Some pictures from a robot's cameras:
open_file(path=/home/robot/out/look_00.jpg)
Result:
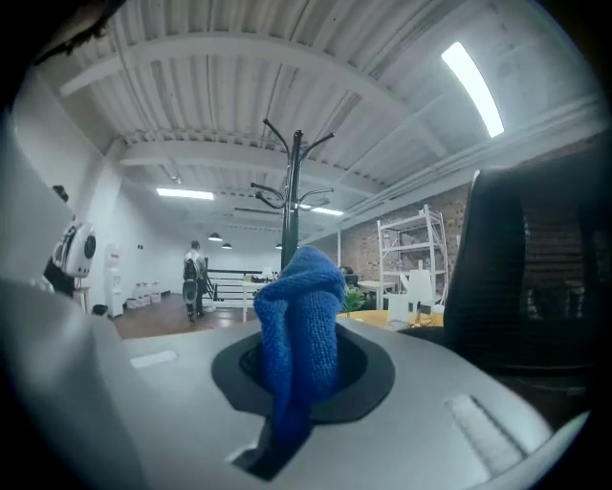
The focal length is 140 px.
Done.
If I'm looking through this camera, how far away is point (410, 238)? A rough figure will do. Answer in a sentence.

Along the camera's viewing axis, point (410, 238) is 2.5 metres out.

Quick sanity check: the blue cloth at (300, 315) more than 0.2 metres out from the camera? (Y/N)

N

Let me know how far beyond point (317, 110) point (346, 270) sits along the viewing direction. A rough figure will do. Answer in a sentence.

The distance from the camera to point (346, 270) exceeds that to point (317, 110) by 1.5 metres.

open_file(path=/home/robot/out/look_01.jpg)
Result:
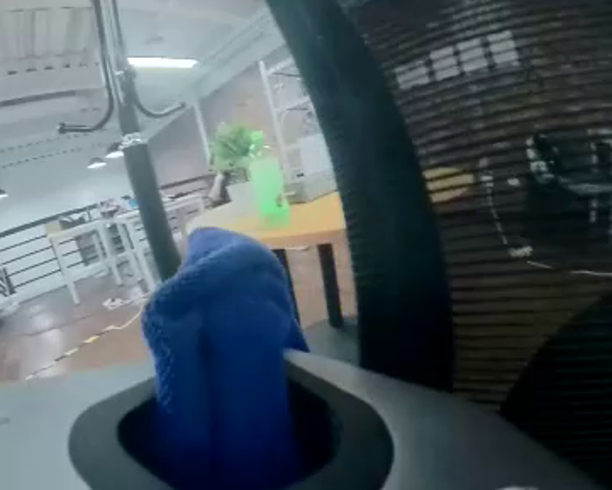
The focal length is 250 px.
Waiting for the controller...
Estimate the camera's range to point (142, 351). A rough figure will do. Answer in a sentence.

The distance from the camera to point (142, 351) is 1.3 metres.

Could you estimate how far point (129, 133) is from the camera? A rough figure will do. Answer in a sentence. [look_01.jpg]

The z-distance from the camera to point (129, 133) is 0.3 metres.

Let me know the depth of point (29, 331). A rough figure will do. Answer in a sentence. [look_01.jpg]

As far as I can tell, point (29, 331) is 1.5 metres from the camera.

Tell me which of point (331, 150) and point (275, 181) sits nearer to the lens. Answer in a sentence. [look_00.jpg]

Looking at point (331, 150) and point (275, 181), what sits nearer the lens is point (331, 150).

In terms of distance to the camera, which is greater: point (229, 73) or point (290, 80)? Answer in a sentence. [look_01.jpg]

Comparing how far point (229, 73) and point (290, 80) are from the camera, the farther is point (229, 73).

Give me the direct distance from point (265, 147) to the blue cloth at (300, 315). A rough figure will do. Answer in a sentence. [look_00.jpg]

The distance of point (265, 147) from the blue cloth at (300, 315) is about 2.6 metres.

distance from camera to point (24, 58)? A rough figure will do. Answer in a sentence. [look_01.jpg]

The camera's distance to point (24, 58) comes out to 1.4 metres.

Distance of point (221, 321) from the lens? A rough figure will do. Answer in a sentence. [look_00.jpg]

Point (221, 321) lies at roughly 2.5 metres from the camera.

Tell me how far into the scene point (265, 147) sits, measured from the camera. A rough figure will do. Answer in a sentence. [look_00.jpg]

The estimated depth of point (265, 147) from the camera is 2.0 metres.

